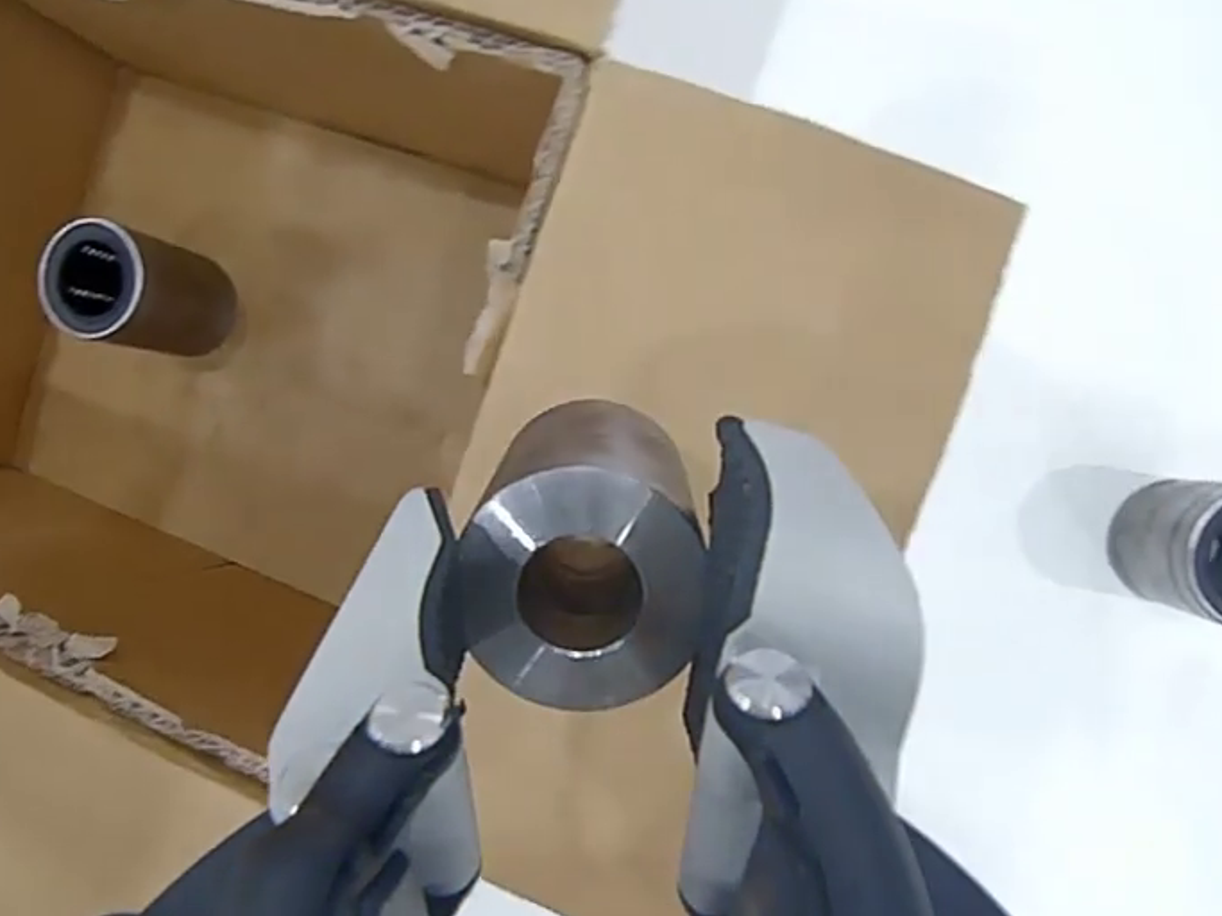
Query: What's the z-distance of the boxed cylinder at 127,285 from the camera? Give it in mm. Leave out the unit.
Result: 350
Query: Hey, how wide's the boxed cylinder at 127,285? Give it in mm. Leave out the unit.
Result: 48
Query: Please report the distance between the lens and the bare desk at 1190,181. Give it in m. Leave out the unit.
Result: 0.340
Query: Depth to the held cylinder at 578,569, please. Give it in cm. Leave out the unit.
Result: 12.7
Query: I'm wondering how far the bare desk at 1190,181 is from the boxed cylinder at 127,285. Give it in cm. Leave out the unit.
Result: 44.5
